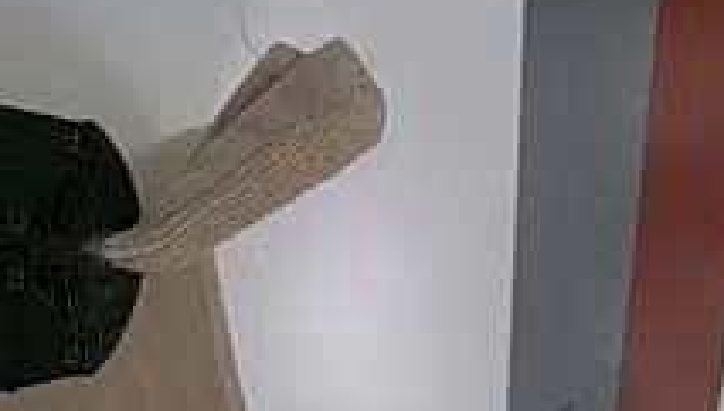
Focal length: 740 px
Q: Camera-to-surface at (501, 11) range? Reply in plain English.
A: Relative to the camera, the surface at (501, 11) sits at a depth of 1.6 ft.
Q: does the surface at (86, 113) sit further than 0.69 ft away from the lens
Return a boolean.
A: True
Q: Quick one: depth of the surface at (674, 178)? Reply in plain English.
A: Seen from the camera, the surface at (674, 178) lies at a depth of 7.8 ft.
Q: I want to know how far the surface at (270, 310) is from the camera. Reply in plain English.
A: The depth of the surface at (270, 310) is 1.4 ft.
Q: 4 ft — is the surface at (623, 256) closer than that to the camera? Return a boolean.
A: False
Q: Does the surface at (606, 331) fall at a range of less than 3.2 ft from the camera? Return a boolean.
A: False
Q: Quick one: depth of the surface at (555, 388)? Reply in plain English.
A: The distance between the lens and the surface at (555, 388) is 7.4 ft.
